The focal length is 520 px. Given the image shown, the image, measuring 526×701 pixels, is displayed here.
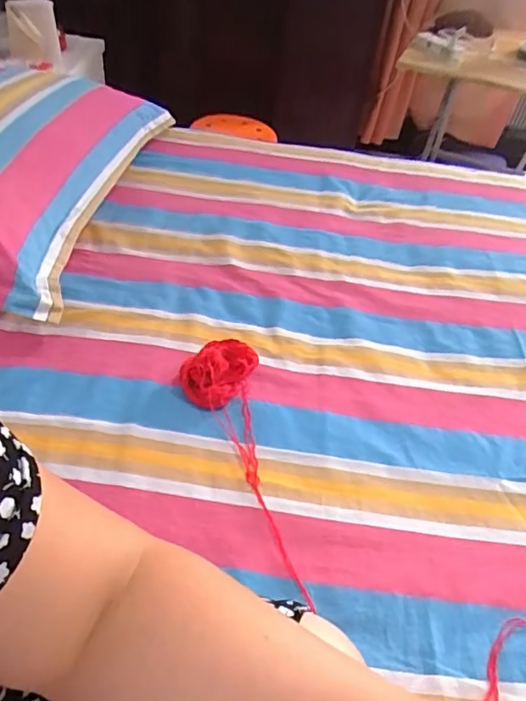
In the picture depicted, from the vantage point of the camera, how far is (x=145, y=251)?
0.85m

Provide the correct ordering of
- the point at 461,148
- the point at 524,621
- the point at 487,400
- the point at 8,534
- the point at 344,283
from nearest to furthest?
the point at 8,534 < the point at 524,621 < the point at 487,400 < the point at 344,283 < the point at 461,148

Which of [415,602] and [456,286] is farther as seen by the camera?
[456,286]

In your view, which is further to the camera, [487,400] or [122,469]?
[487,400]

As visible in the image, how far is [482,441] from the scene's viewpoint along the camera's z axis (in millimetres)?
625

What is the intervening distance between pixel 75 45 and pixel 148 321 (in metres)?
1.57

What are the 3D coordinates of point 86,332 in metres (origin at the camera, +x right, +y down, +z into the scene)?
(-0.236, -0.024, 0.691)

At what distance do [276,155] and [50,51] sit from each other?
30.28 inches

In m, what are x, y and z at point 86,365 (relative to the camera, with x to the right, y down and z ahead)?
(-0.223, 0.019, 0.654)

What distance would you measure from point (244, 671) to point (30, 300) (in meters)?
0.50

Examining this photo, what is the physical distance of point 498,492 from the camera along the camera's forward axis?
579 mm

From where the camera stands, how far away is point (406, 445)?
2.012 ft

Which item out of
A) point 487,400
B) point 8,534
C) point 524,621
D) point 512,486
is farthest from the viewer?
point 487,400

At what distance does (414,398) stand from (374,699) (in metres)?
0.45

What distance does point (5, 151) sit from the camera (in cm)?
71.9

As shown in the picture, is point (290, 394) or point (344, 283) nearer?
point (290, 394)

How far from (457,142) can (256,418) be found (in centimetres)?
199.5

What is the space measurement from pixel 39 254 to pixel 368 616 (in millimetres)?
575

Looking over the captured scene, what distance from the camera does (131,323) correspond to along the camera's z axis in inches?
27.66

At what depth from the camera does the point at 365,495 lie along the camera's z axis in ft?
1.84

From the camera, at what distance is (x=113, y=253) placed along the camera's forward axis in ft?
2.71

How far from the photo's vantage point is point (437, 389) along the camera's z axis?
2.248ft

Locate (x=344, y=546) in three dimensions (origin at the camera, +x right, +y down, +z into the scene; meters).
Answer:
(0.082, 0.197, 0.523)
